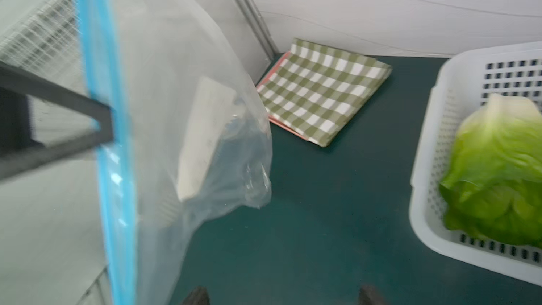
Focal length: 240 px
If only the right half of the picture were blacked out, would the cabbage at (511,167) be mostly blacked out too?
yes
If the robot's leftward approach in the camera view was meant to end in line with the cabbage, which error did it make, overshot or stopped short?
overshot
